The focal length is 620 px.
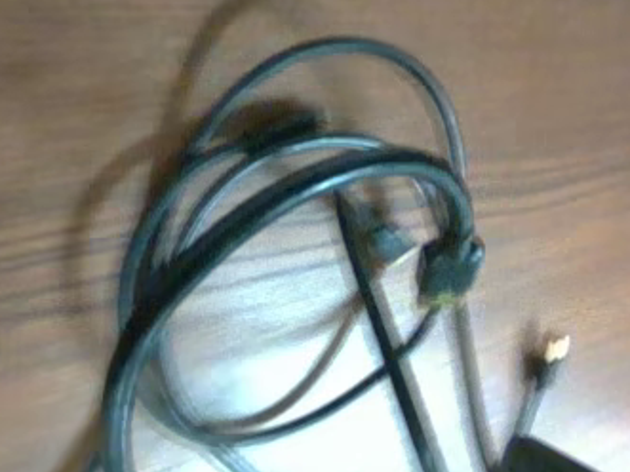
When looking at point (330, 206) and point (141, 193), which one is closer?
point (141, 193)

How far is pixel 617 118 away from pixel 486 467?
22.3 centimetres

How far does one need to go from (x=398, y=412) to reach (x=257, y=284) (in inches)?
4.56

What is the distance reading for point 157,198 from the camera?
8.60 inches

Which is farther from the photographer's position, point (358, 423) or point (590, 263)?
point (590, 263)

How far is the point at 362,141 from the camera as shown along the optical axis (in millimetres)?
271

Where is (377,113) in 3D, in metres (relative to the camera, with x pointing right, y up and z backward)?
(0.026, 0.054, -0.281)

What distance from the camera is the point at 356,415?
0.988ft

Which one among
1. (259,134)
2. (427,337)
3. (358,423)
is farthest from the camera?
(427,337)

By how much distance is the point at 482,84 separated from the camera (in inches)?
12.72

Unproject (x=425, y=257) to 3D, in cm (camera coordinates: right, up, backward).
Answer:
(5.0, -1.0, -30.4)

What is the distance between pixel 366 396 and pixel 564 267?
163mm

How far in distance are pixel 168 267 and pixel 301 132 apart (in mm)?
80

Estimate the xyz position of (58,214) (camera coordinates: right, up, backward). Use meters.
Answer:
(-0.086, 0.007, -0.196)

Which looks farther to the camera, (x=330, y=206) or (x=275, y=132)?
(x=330, y=206)

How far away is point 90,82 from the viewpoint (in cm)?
19.7

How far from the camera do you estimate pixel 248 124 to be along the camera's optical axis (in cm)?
23.9

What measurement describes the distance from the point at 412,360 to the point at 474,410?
0.217 feet

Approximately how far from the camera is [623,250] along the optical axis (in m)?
0.435

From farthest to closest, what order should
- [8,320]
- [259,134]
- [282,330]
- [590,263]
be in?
[590,263] → [282,330] → [259,134] → [8,320]

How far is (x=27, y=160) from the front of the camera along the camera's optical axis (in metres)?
0.187

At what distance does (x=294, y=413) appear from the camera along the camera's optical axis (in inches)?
10.83

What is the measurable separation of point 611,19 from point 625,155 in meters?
0.083
